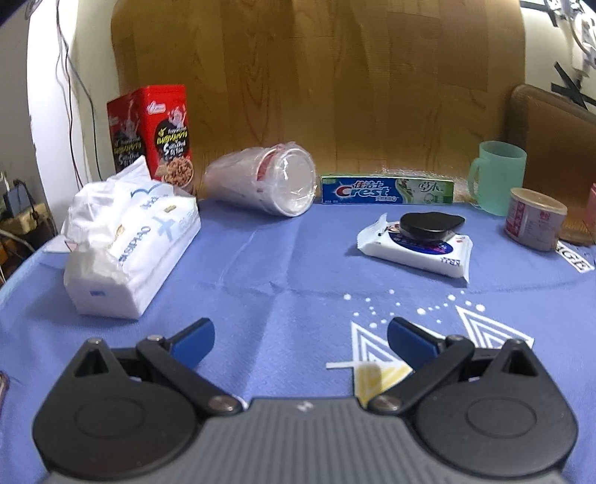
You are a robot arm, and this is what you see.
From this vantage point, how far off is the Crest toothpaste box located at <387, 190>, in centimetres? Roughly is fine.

Approx. 37 centimetres.

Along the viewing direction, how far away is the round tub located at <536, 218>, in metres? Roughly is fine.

Approx. 0.23 metres.

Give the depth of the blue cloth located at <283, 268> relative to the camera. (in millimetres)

Approx. 239 millimetres.

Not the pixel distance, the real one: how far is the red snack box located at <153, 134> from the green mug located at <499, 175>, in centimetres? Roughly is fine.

Approx. 46 centimetres.

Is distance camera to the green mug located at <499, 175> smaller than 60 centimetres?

Yes.

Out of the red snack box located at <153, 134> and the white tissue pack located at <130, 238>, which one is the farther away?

The red snack box.

